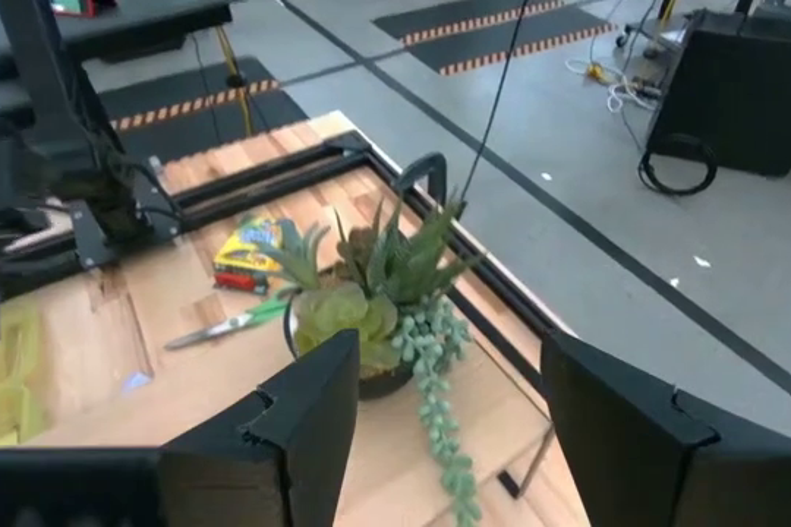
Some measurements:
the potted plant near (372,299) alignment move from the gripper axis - left 3.5 centimetres and down 7.4 centimetres
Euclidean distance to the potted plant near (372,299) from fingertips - 20.5 centimetres
